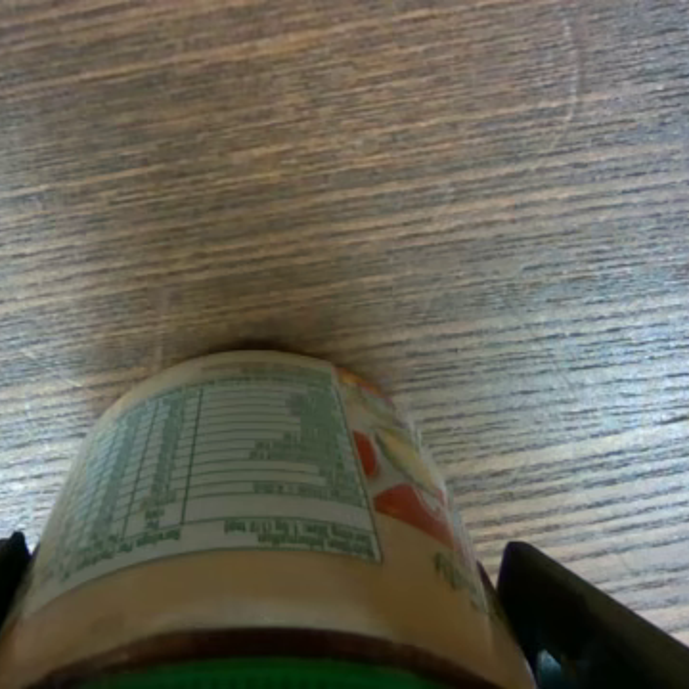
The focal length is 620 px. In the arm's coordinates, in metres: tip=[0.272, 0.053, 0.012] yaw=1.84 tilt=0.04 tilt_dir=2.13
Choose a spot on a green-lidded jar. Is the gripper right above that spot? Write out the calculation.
Green-lidded jar: at (232, 479)
Going straight down, the gripper lands at: (258, 472)
Gap right in the picture ~ -0.004 m
Gap up in the picture ~ 0.026 m
Picture right, in the arm's axes = (cos(yaw), sin(yaw)) = (cos(1.84), sin(1.84)) = (-0.266, 0.964)
Picture up, in the arm's axes = (-sin(yaw), cos(yaw)) = (-0.964, -0.266)
Move = gap right * picture right + gap up * picture up = -0.004 * (-0.266, 0.964) + 0.026 * (-0.964, -0.266) = (-0.024, -0.011) m
Target = tip + move = (0.272, 0.053) + (-0.024, -0.011) = (0.248, 0.042) m
Length of the move = sqrt((-0.024)**2 + (-0.011)**2) = 0.026 m
Lined up (within 0.02 m)? 0.026 >= 0.02, so no
